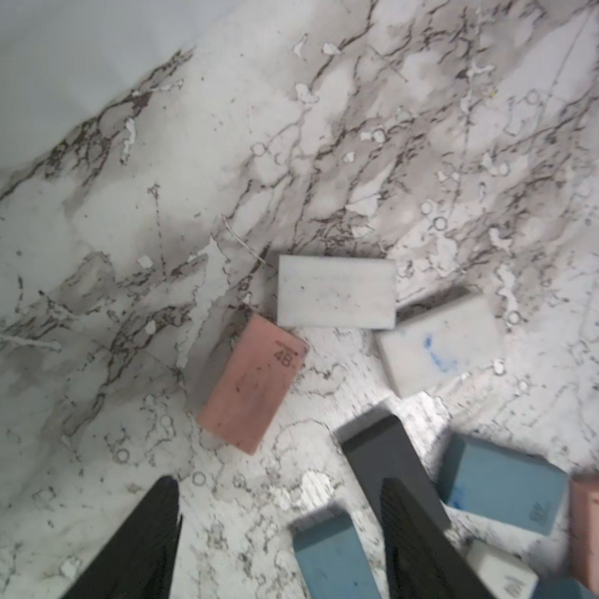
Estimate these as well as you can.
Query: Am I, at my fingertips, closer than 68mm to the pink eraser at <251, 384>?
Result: Yep.
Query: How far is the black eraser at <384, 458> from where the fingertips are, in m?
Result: 0.058m.
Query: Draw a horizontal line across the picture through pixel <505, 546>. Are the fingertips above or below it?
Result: Above.
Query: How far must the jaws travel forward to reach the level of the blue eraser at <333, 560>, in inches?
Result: 0.6in.
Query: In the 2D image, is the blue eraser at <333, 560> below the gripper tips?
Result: Yep.
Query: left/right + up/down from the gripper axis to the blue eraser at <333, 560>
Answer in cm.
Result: Right by 2.2cm / down by 5.8cm.
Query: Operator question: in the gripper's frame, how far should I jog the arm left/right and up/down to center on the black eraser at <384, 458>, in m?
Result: Right by 0.041m / down by 0.026m.
